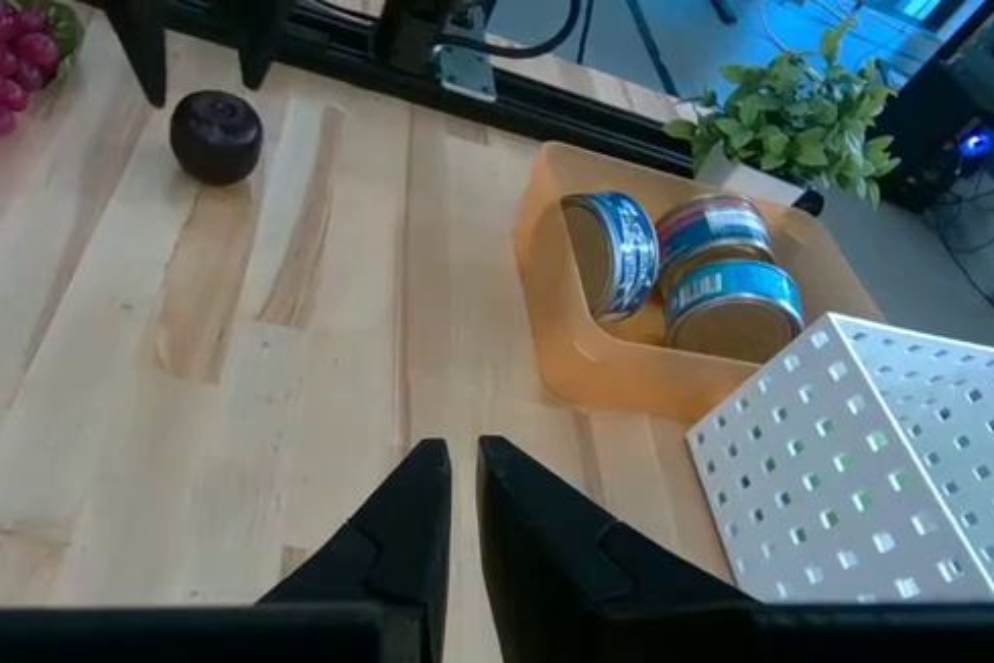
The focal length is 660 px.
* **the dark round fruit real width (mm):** 53
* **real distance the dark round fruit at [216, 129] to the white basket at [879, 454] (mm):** 390
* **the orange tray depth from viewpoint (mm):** 377
